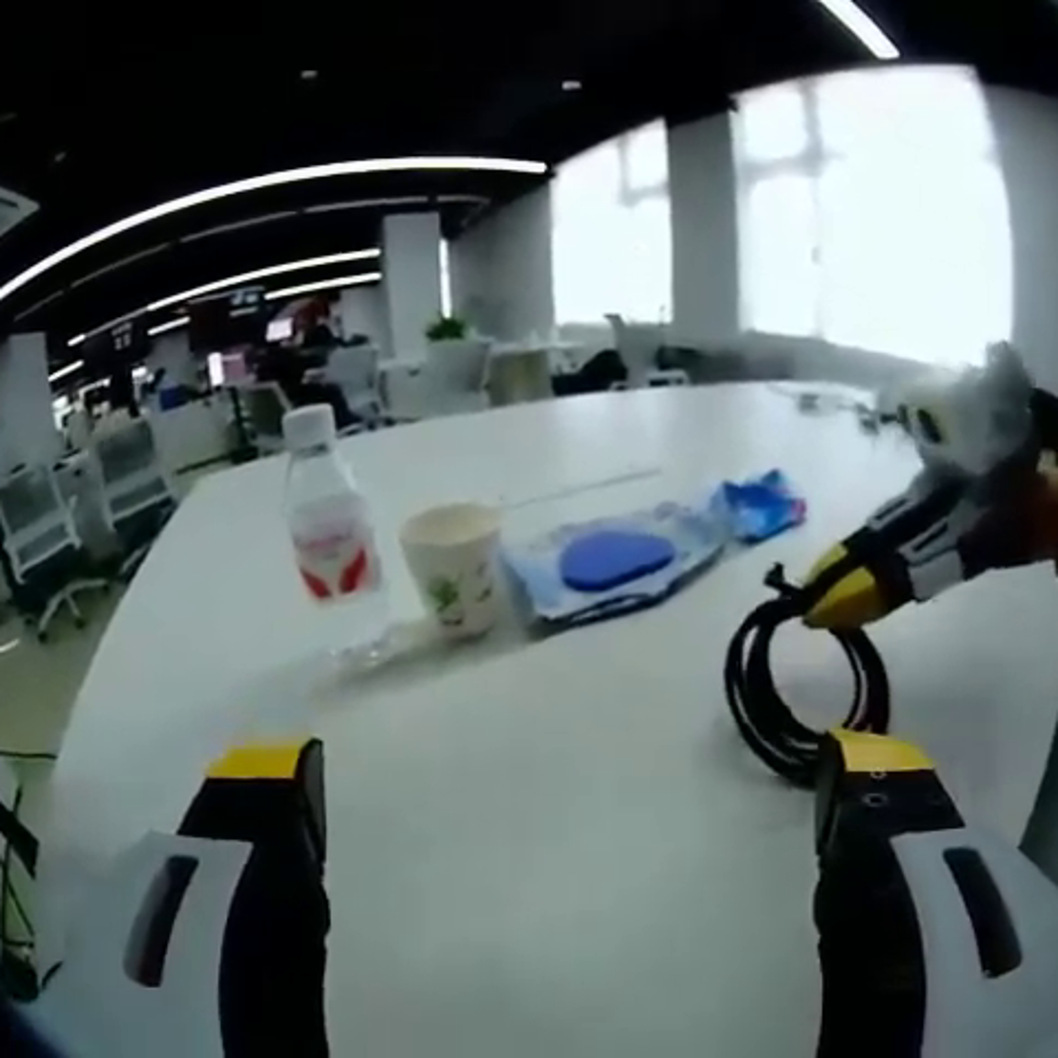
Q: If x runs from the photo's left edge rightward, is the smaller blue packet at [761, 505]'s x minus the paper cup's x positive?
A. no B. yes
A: B.
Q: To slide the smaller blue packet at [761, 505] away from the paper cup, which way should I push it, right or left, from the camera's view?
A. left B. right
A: B.
